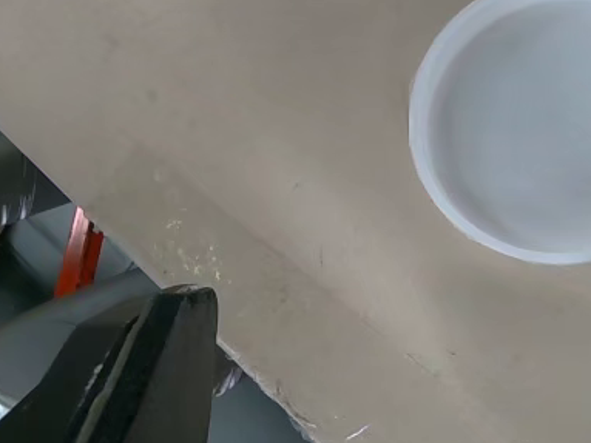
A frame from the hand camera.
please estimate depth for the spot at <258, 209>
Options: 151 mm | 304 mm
151 mm
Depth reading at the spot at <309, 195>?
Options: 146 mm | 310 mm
146 mm
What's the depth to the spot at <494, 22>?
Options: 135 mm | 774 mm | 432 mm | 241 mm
135 mm
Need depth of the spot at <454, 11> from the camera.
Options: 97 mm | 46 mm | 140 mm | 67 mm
140 mm
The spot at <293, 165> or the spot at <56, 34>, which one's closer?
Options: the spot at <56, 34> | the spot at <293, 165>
the spot at <293, 165>
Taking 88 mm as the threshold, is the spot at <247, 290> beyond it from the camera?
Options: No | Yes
Yes
